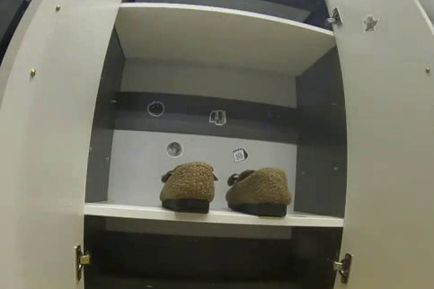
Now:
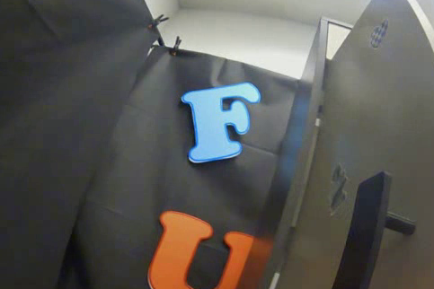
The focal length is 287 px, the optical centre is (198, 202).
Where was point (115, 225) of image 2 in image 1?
hidden
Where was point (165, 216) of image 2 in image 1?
hidden
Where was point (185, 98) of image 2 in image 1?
hidden
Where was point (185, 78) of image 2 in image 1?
hidden
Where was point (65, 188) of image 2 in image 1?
out of view
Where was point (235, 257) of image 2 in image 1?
hidden
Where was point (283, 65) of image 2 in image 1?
out of view
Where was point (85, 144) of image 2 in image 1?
out of view
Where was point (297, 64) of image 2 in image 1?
out of view
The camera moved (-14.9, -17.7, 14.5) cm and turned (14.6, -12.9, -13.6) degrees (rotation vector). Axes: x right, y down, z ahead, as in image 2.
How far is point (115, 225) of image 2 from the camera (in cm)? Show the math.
In image 1: hidden, so can't triangulate
Depth by eye ~ 79.4 cm
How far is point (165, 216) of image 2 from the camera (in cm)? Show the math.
In image 1: hidden, so can't triangulate
Depth by eye ~ 84.6 cm
